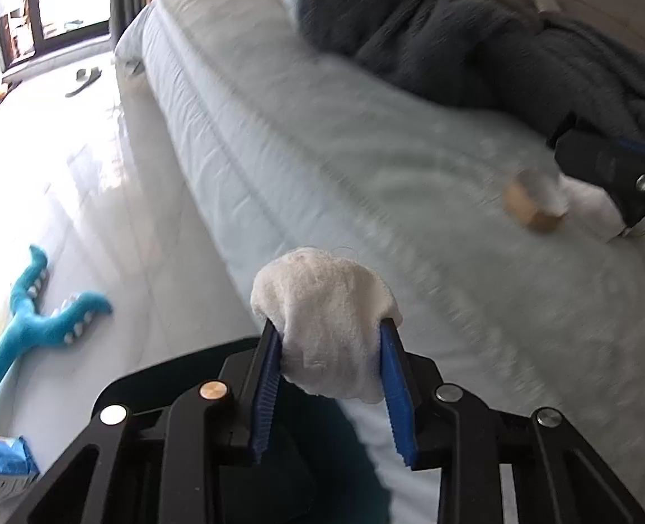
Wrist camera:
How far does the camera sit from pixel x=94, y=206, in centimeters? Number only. 72.0
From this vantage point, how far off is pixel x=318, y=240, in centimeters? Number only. 23.9
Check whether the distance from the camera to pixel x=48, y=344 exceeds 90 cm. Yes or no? No.
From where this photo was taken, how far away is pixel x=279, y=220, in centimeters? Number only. 27.0
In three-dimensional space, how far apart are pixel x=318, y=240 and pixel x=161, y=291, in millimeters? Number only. 500
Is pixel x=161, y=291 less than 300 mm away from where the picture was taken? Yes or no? No.
